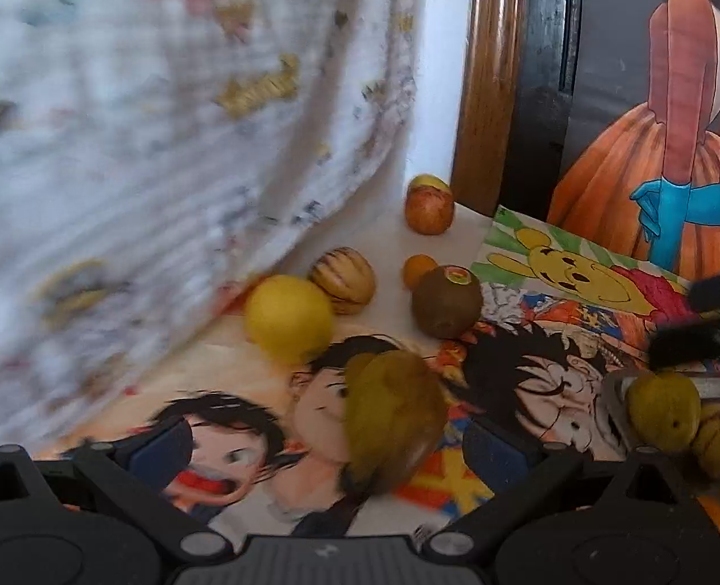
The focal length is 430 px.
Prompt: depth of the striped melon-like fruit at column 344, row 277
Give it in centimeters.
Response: 31.0 centimeters

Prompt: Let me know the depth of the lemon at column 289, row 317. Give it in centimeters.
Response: 24.8 centimeters

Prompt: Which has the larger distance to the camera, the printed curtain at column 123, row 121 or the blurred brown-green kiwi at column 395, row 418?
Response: the blurred brown-green kiwi

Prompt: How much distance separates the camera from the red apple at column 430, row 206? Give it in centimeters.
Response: 49.0 centimeters

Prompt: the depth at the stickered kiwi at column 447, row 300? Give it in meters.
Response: 0.299 meters

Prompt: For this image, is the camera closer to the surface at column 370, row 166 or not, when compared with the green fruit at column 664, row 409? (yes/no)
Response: no

